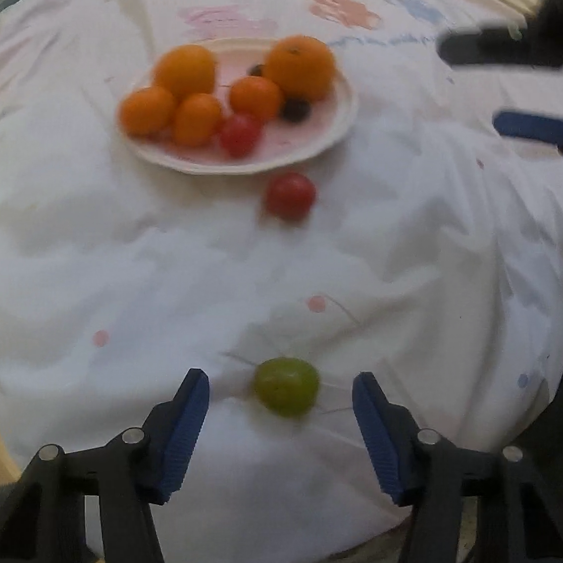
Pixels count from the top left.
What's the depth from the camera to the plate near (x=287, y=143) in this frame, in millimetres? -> Roughly 214mm.
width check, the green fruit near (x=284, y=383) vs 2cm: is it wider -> Yes.
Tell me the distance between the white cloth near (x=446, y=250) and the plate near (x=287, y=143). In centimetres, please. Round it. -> Roughly 14cm.
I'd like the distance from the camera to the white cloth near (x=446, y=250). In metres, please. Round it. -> Roughly 0.18m.
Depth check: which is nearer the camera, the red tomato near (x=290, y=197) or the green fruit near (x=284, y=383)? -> The green fruit.
